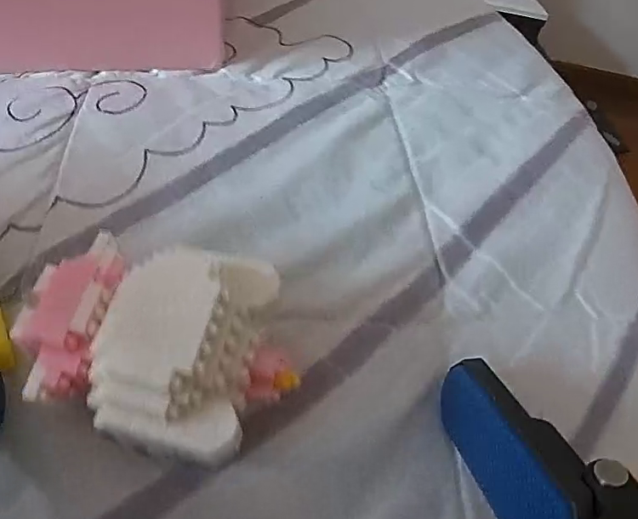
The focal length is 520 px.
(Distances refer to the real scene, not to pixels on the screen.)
pixel (627, 71) ↔ pixel (467, 116) distance ... 1.80 metres
pixel (480, 128) ↔ pixel (424, 406) distance ... 0.10 metres
pixel (585, 455) ↔ pixel (105, 112) distance ... 0.17 metres
